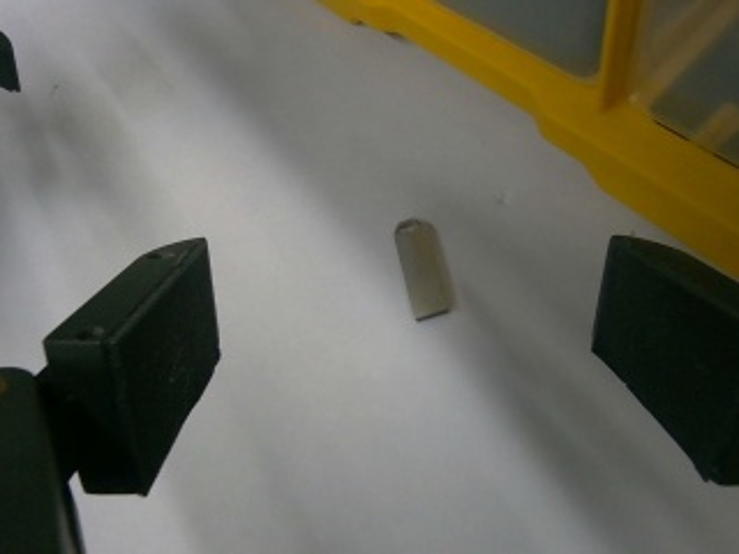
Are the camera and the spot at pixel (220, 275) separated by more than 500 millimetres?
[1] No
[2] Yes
1

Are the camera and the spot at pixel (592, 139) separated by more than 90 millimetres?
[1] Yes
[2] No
1

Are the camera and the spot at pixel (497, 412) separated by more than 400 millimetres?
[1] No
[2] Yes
1

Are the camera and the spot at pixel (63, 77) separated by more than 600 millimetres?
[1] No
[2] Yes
1

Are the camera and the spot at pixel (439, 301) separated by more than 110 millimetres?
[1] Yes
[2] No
1

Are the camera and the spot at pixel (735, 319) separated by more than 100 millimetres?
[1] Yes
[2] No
2

